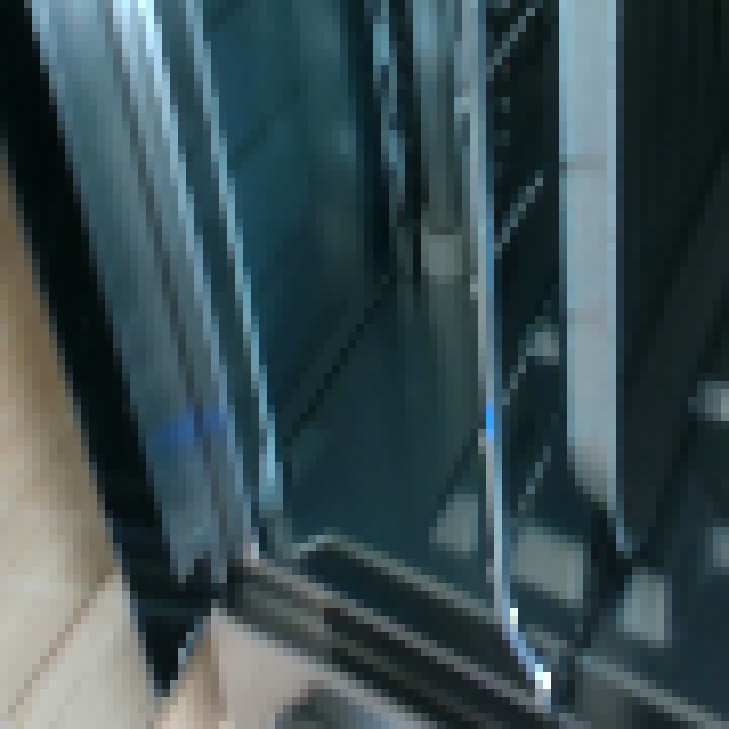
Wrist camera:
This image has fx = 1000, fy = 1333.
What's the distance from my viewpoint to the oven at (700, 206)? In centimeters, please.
About 27.9 centimeters from the camera.
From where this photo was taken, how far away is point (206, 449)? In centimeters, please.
About 23.9 centimeters.
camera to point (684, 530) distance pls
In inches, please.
Somewhere near 9.3 inches.
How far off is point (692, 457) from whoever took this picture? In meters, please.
It's roughly 0.249 meters from the lens.
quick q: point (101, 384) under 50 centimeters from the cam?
yes
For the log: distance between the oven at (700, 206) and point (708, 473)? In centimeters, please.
I'd say 6.4 centimeters.
